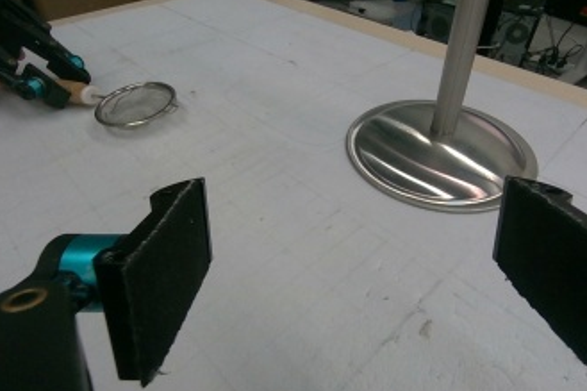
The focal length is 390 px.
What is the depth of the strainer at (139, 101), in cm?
35.1
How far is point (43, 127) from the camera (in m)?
0.345
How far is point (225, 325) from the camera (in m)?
0.201
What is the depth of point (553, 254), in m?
0.081
